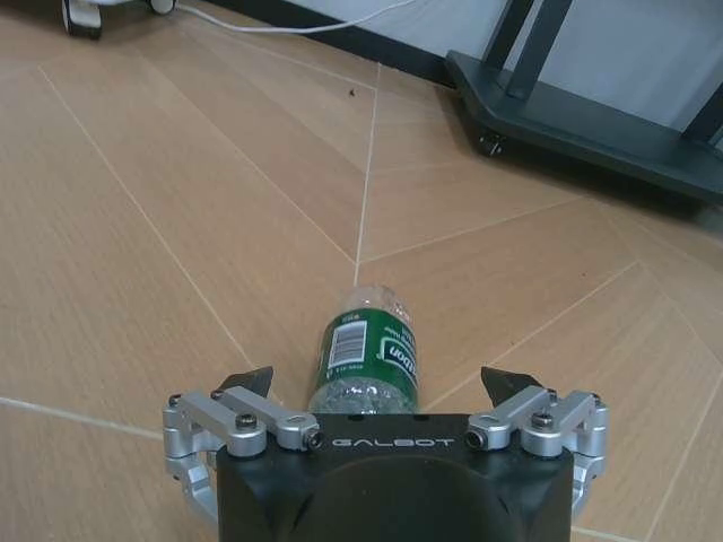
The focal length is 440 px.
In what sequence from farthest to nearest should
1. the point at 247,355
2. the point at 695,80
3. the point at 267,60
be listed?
the point at 695,80, the point at 267,60, the point at 247,355

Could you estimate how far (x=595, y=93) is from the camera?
3.399 feet

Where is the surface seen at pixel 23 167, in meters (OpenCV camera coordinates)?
(-0.260, -0.084, 0.344)

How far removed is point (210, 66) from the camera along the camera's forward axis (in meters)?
0.643

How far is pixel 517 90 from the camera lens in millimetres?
730

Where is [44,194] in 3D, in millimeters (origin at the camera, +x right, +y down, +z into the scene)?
(-231, -60, 327)

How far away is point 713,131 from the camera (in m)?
0.963

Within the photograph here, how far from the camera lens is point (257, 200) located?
405mm

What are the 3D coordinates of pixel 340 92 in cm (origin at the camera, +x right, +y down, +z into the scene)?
(-2.4, -30.6, 73.6)

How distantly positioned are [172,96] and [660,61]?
105.9 centimetres

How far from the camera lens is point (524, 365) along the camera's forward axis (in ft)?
1.119

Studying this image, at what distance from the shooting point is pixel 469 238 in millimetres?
474

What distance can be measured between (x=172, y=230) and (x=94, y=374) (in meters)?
0.137

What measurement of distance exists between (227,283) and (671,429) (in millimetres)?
355

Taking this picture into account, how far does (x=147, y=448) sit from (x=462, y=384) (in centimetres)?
19.7

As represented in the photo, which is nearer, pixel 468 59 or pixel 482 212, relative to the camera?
pixel 482 212

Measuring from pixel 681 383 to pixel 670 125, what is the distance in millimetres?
951

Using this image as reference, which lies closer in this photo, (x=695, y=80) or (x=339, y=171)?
(x=339, y=171)

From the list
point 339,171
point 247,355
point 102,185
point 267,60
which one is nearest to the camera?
point 247,355

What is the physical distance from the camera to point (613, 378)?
1.195ft

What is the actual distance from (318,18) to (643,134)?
0.718m

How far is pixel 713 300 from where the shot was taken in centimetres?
55.6

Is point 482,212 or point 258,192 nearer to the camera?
point 258,192
